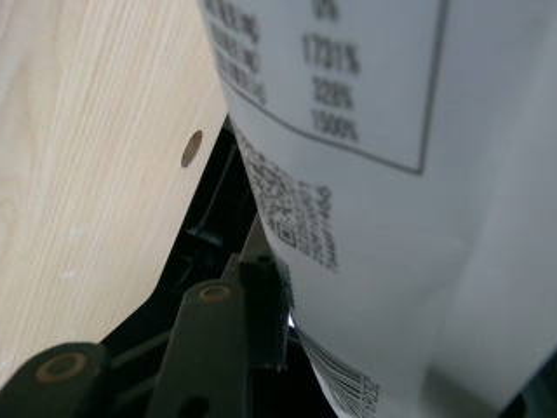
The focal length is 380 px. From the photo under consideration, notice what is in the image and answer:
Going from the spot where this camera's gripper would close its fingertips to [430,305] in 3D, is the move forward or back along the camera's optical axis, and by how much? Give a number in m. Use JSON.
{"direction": "back", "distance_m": 0.055}

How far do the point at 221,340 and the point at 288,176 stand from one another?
0.097ft

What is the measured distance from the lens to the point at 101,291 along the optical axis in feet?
1.310

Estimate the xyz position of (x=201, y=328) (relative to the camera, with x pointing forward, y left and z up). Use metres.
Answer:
(0.067, 0.013, -0.021)

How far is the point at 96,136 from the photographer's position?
267 mm

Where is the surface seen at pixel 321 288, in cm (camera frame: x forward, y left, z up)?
(7.0, -0.8, -1.5)

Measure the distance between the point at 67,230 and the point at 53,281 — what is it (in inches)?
1.78

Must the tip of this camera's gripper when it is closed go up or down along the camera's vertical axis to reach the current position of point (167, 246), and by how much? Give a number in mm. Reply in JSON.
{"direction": "down", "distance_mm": 47}

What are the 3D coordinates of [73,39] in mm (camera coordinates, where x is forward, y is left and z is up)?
(209, 107, 90)

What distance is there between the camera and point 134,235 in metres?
0.417

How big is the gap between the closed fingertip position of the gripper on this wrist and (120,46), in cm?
21.1

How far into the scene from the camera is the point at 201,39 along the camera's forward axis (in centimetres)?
35.0

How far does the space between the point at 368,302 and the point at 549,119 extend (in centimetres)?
4.0

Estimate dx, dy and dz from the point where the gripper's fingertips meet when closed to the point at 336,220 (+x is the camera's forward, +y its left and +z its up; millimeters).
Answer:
(-54, 10, 5)

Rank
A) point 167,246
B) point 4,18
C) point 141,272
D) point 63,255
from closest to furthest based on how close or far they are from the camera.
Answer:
point 4,18
point 63,255
point 141,272
point 167,246

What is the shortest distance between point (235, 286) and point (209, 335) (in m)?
0.015

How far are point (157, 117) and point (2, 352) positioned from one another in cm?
21.0

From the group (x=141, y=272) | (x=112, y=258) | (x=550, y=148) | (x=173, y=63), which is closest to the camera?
(x=550, y=148)

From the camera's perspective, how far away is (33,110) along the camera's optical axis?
0.206 m

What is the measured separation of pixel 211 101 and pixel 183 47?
0.124 m

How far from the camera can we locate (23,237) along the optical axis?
24.4 centimetres

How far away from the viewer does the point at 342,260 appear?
0.062 metres

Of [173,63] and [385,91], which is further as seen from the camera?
[173,63]

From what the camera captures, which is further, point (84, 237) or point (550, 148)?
point (84, 237)

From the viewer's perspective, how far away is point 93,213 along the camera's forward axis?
1.018 ft

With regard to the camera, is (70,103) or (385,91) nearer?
(385,91)

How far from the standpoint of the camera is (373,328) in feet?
0.221
